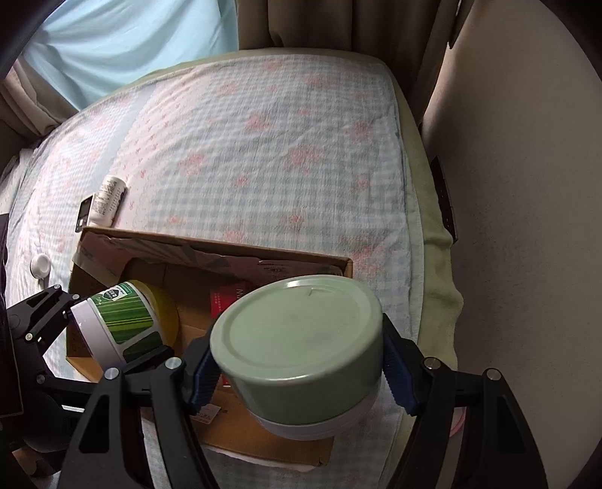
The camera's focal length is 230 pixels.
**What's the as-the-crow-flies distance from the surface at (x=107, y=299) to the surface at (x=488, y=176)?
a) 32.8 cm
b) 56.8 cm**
b

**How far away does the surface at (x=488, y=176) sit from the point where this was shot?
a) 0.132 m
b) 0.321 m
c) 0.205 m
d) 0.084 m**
b

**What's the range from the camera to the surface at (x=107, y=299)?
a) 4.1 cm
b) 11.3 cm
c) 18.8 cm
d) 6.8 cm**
b

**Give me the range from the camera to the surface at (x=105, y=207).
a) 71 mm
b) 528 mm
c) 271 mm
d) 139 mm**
c

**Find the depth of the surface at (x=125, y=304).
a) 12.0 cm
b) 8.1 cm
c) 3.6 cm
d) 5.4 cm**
a

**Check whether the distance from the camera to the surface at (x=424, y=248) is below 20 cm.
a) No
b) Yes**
a

